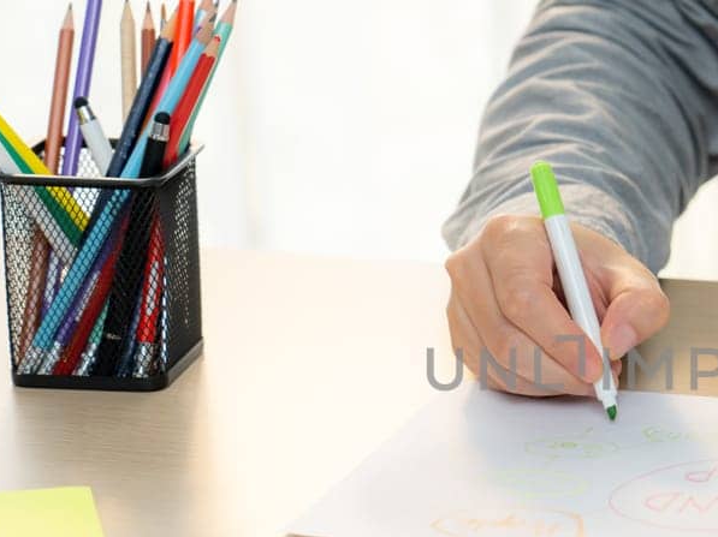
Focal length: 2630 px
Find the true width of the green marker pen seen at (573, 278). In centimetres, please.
around 1.1 centimetres
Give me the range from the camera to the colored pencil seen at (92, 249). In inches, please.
around 44.5 inches
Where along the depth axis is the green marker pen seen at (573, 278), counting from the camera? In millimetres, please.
around 1140 millimetres
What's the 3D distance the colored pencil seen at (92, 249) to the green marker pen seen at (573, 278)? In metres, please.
around 0.206 metres
